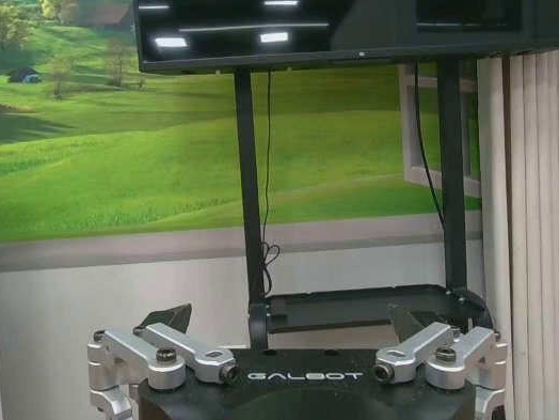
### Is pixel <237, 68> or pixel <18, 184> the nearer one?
pixel <237, 68>

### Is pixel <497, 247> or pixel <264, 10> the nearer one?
pixel <264, 10>

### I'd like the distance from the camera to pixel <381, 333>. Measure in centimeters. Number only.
119.1

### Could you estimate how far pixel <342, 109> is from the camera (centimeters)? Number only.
116.5

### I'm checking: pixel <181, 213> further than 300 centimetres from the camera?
No.

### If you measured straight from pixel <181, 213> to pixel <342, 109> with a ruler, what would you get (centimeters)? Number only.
53.5

